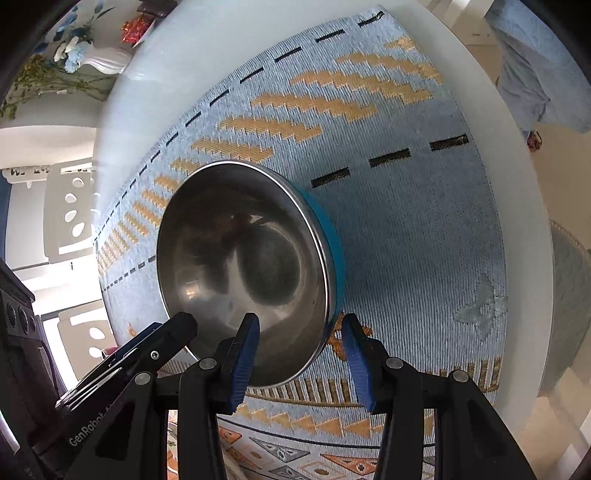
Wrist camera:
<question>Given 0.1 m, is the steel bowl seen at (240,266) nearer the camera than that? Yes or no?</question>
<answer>no</answer>
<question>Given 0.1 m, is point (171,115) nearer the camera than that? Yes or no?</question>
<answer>no</answer>
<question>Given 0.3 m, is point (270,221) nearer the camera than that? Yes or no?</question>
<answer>yes</answer>
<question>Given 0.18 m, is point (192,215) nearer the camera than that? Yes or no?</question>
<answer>yes</answer>
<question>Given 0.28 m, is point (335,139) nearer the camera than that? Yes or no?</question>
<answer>yes</answer>
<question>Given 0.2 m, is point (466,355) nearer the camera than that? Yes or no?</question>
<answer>yes</answer>
